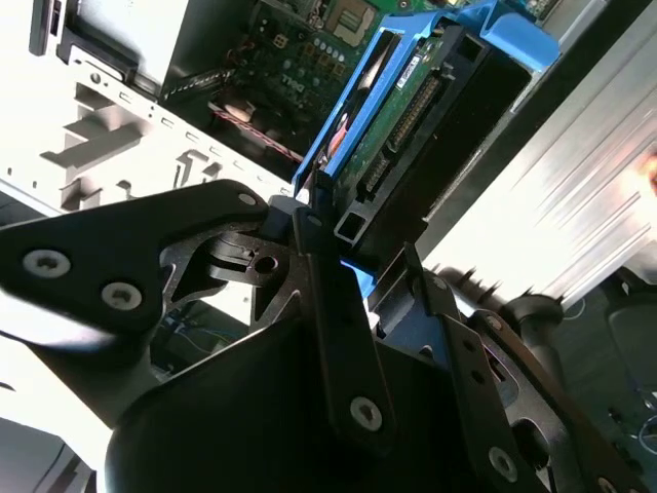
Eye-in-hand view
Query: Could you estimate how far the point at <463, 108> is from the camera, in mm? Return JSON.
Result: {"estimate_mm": 117}
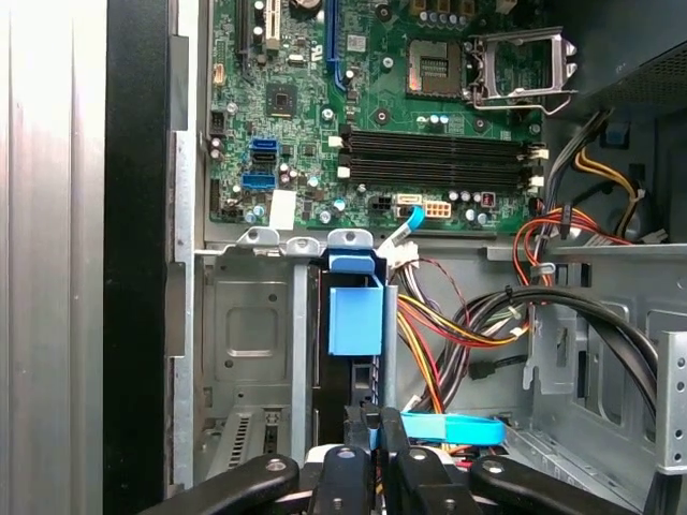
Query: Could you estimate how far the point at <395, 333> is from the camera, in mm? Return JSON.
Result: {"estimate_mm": 178}
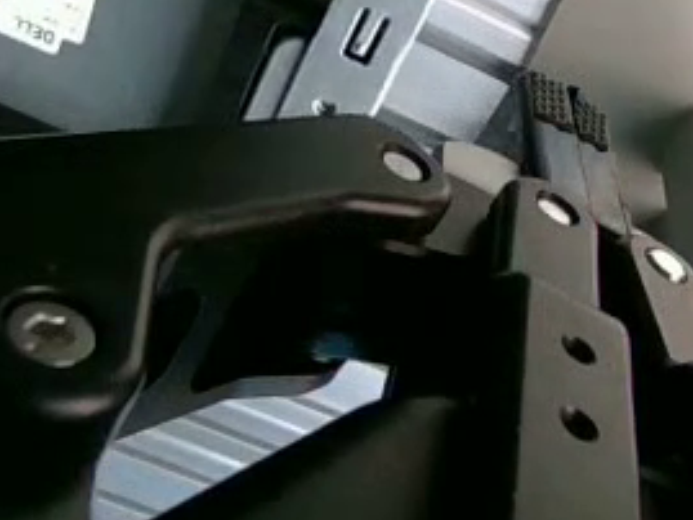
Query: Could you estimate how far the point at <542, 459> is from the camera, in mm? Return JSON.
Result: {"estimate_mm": 79}
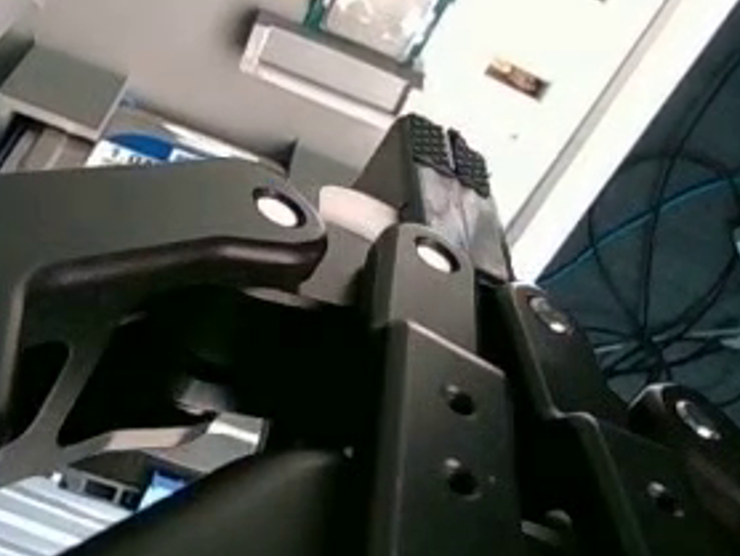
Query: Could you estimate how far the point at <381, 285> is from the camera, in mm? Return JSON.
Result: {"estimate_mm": 115}
